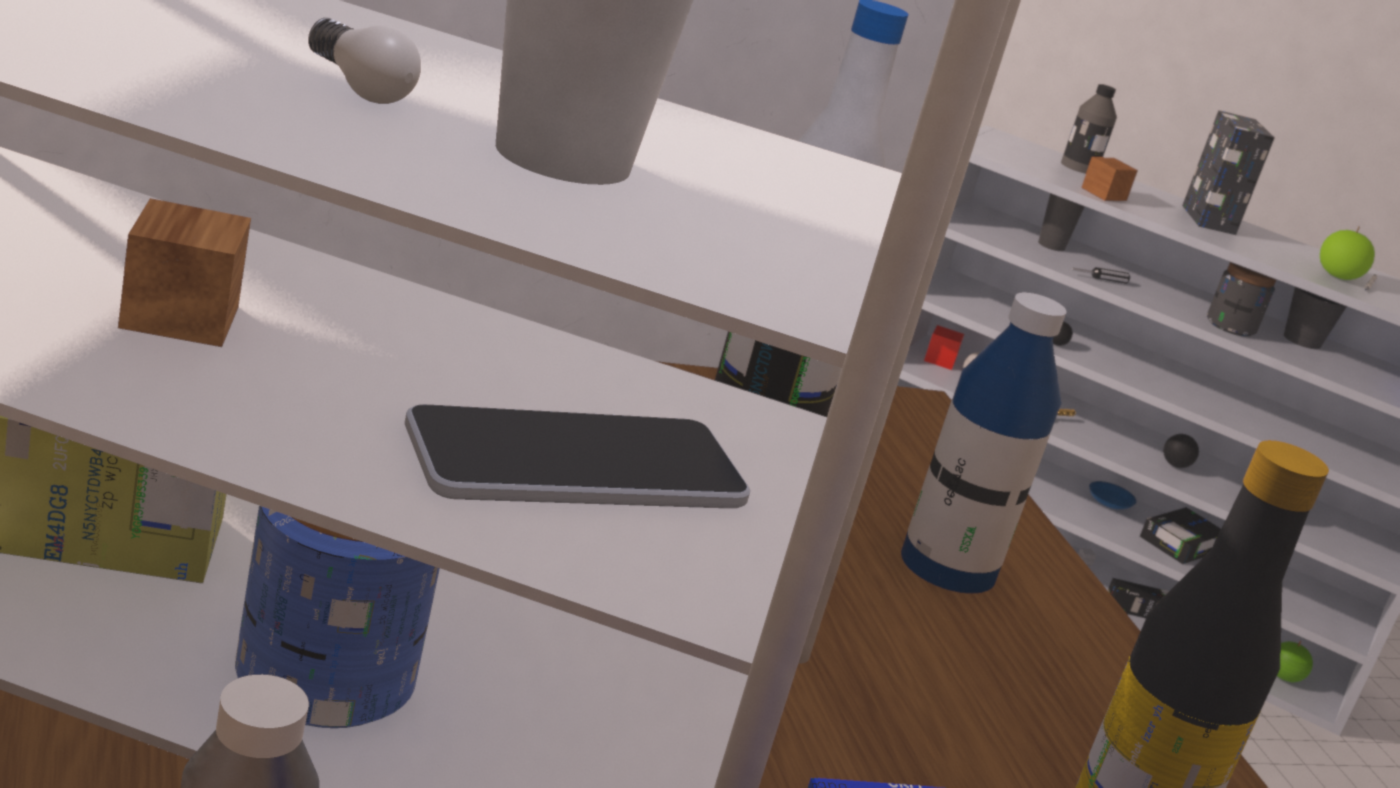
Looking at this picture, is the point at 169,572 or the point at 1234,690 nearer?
the point at 1234,690

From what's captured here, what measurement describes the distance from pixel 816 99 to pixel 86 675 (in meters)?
0.77

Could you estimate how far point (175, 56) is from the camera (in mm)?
717

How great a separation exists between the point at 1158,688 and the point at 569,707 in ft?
0.90

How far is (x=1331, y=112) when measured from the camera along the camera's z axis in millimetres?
3227

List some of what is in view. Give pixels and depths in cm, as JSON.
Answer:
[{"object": "bottle", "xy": [988, 453], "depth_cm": 99.5}, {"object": "bulb", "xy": [369, 58], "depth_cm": 70.4}]

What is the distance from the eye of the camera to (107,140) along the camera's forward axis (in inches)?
47.81

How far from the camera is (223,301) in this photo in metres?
0.78

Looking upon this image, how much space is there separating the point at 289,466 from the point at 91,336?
12.9 centimetres

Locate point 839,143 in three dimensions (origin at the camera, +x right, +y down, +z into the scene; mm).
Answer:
(82, -147, 1018)

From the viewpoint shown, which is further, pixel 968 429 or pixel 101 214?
pixel 968 429

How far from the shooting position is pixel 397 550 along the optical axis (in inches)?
26.66

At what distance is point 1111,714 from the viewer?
0.78 meters

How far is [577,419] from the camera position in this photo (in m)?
0.79

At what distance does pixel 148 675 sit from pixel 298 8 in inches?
12.51

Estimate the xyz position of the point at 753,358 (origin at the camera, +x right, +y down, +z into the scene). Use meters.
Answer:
(0.033, -0.022, 1.067)

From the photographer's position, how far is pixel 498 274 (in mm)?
1342

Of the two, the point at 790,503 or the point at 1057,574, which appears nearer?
the point at 790,503
